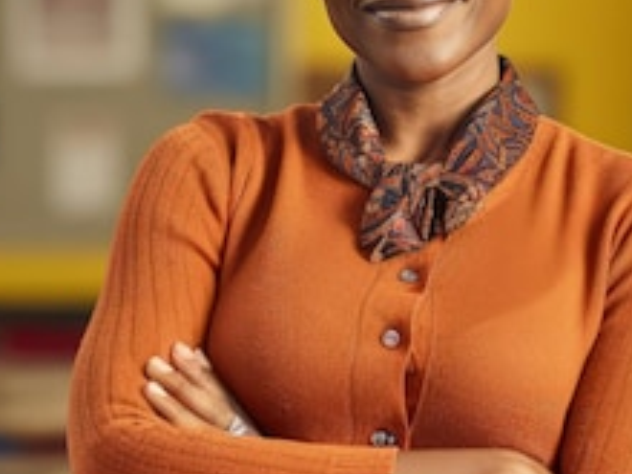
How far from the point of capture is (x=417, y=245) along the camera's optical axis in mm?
1697

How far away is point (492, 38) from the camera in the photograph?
5.72 feet

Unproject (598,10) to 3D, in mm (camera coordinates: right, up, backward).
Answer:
(999, 801, -8639)

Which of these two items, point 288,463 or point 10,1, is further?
point 10,1

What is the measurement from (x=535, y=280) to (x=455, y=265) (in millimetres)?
56

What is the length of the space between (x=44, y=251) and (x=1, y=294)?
0.71 feet

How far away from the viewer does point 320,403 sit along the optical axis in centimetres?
169

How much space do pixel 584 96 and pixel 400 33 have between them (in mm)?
7033

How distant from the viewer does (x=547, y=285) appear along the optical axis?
1.68 metres

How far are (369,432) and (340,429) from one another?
0.07 ft

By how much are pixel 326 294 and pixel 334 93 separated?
175 millimetres

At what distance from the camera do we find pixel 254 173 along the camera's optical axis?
70.2 inches

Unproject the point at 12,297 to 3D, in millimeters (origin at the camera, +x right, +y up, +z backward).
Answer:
(-1072, -212, -8801)

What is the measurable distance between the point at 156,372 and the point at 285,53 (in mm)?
7033

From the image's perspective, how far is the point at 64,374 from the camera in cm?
685

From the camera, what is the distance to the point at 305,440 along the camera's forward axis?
171 cm

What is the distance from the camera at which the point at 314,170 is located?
176cm

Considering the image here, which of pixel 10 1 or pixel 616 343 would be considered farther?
pixel 10 1

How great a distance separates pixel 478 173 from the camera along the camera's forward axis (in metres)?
1.71

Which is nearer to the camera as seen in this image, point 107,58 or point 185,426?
point 185,426

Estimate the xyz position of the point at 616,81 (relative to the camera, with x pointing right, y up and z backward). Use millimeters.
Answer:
(1060, 547, -8645)
